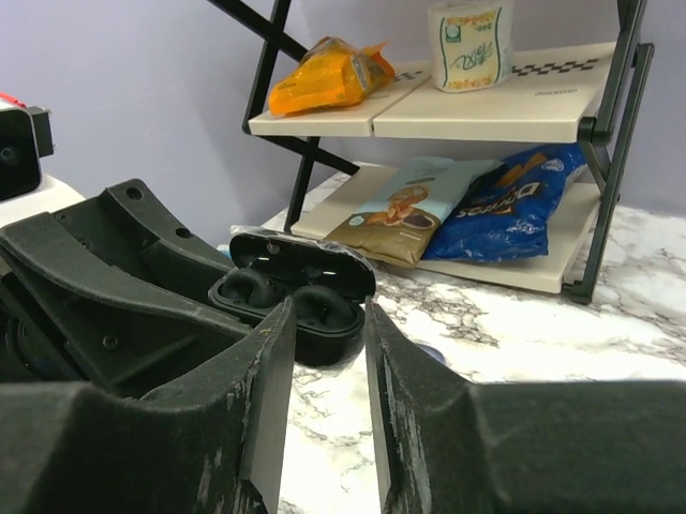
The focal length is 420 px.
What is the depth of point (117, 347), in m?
0.180
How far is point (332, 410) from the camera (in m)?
0.479
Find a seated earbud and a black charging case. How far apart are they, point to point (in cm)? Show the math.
Seated earbud: at (249, 286), depth ≈ 16.7 cm
Black charging case: at (286, 262), depth ≈ 16.9 cm
Gap across the image ≈ 1.7 cm
Depth gap = 16.9 - 16.7 = 0.2 cm
Straight-line distance = sqrt(gap across the image^2 + depth gap^2) = sqrt(1.7^2 + 0.2^2) = 1.7 cm
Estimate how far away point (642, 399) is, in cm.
3.3
